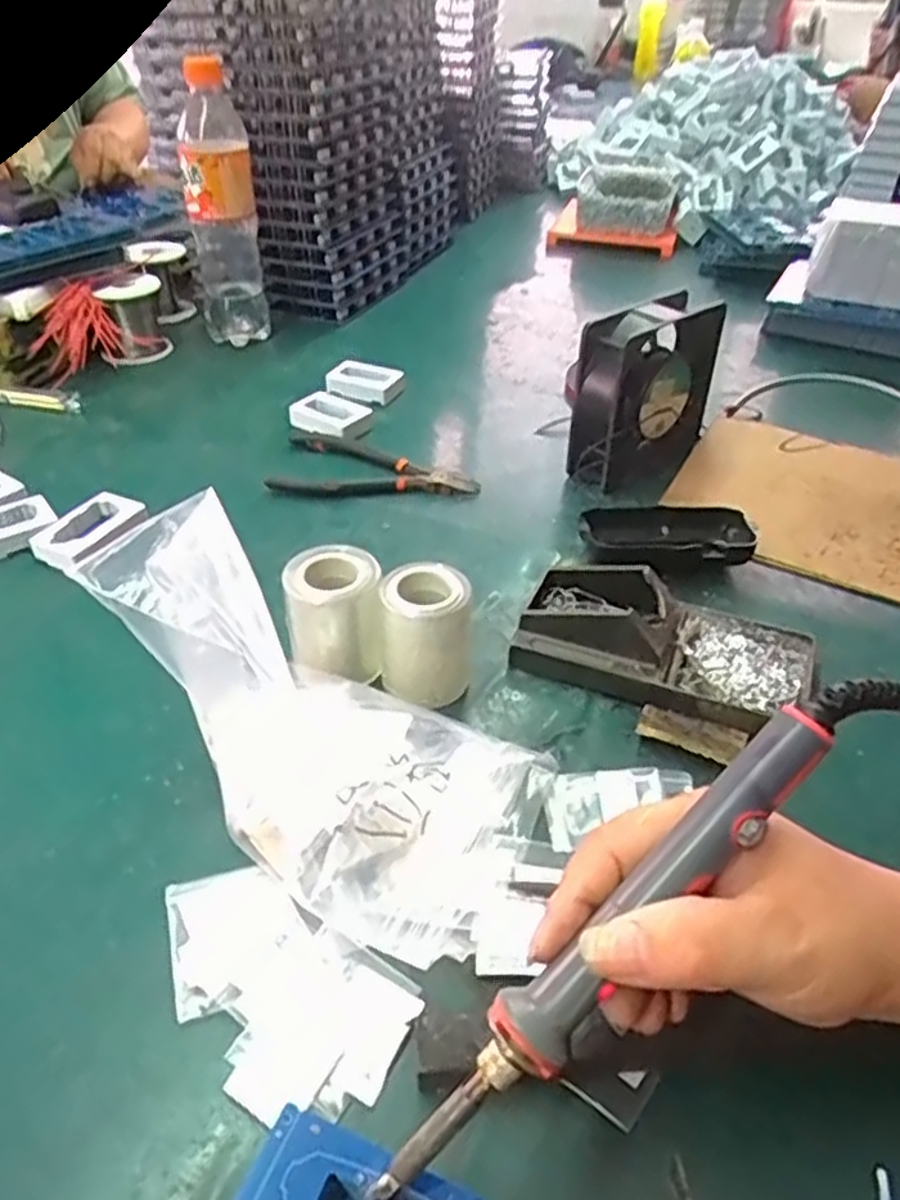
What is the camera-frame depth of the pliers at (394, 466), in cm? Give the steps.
Edge pixels: (265, 480), (479, 492)
True span across the line of sight: about 16.6 cm
Span in the image = sqrt((479 - 265)^2 + (492 - 480)^2) = 214 px
Focal length: about 840 px
Depth = focal length * true span / span in the image = 840 * 16.6 / 214 = 65.2 cm
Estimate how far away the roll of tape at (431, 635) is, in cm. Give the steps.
Edge pixels: (425, 561), (425, 708)
True span across the line of sight: about 7.9 cm
Span in the image = 708 - 561 = 147 px
Depth = focal length * true span / span in the image = 840 * 7.9 / 147 = 45.1 cm
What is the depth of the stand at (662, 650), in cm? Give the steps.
Edge pixels: (527, 603), (813, 689)
True span across the line of sight: about 17.0 cm
Span in the image = sqrt((813 - 527)^2 + (689 - 603)^2) = 299 px
Depth = focal length * true span / span in the image = 840 * 17.0 / 299 = 47.8 cm
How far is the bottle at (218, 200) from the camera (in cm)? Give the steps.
Edge pixels: (200, 53), (239, 348)
True span across the line of sight: about 28.0 cm
Span in the image = sqrt((239 - 200)^2 + (348 - 53)^2) = 298 px
Depth = focal length * true span / span in the image = 840 * 28.0 / 298 = 78.9 cm
